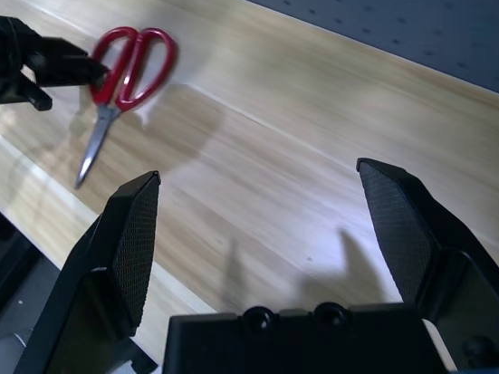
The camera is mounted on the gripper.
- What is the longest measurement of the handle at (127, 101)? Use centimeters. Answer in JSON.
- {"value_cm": 7.5}
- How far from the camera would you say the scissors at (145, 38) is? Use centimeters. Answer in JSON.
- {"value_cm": 33.8}
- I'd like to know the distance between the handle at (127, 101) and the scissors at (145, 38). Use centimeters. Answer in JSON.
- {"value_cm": 6.6}
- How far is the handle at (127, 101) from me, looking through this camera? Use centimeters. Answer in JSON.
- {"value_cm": 32.2}
